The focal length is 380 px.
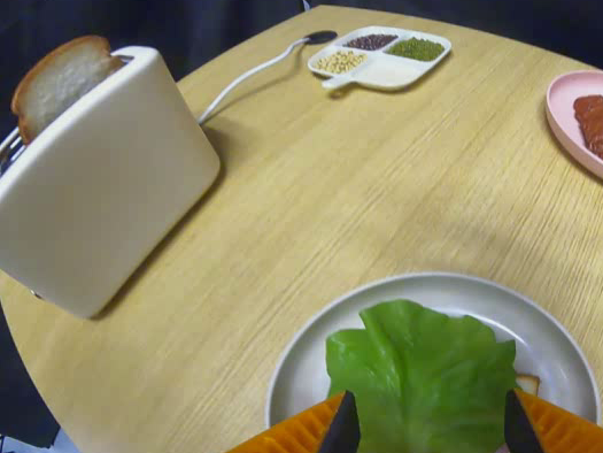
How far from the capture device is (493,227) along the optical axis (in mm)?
262

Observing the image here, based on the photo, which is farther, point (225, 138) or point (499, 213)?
point (225, 138)

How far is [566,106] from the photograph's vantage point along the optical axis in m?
0.312

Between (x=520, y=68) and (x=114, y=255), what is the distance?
1.688ft

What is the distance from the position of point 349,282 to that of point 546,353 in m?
0.148

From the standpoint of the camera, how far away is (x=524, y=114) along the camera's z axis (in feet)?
1.088

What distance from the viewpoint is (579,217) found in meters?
0.242

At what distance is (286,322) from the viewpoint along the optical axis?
0.264 m

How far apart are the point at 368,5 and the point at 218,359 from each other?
37.99 inches

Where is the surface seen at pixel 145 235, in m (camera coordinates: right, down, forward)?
(-0.142, 0.006, 0.318)

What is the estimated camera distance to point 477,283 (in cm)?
21.3

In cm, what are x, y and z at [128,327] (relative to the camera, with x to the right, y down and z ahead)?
(-16.3, 9.4, 30.2)

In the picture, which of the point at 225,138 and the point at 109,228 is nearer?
the point at 109,228

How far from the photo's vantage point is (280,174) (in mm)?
357

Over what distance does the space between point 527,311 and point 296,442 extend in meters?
0.171

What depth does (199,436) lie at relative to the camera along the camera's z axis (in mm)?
228

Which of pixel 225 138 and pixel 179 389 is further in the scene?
pixel 225 138
